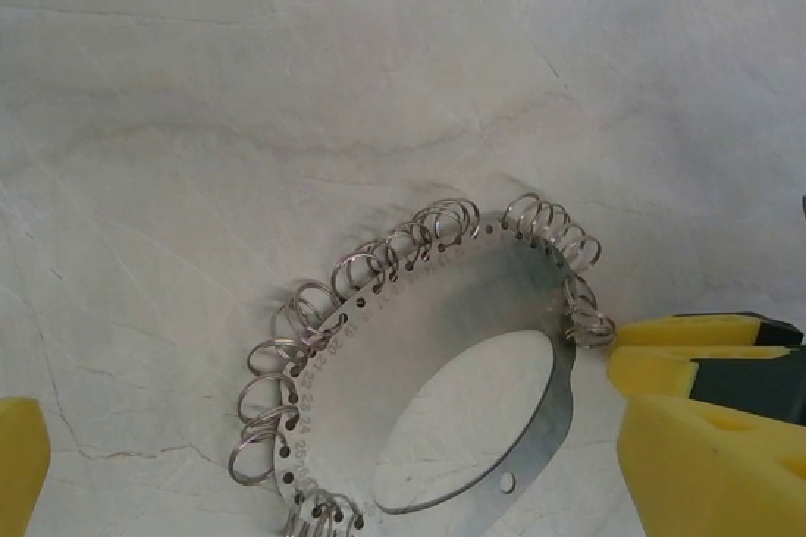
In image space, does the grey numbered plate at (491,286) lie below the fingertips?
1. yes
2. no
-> 2
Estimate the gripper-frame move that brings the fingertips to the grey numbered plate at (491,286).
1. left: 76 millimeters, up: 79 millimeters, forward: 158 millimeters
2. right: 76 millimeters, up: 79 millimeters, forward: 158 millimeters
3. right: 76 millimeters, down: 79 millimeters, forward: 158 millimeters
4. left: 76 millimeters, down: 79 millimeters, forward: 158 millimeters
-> 3
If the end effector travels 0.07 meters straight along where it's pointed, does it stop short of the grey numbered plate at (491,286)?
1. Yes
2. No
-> 1
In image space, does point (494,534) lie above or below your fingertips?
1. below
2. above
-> 1
